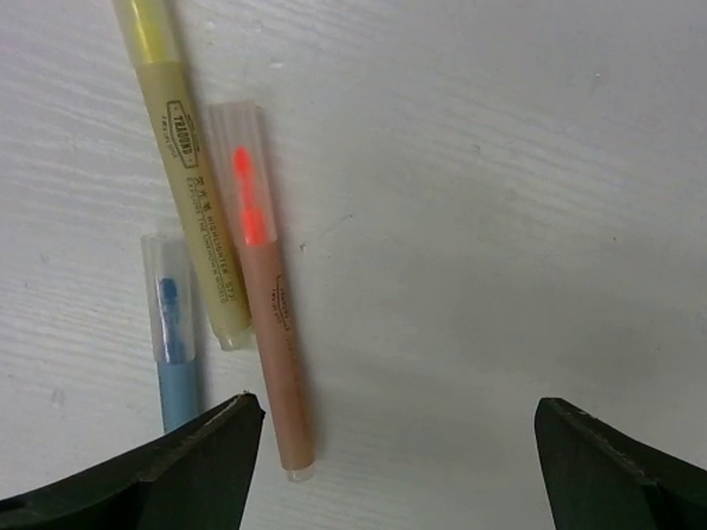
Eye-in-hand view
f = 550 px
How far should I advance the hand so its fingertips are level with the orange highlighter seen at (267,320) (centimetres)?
Around 2.9cm
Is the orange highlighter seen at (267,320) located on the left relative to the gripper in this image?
Yes
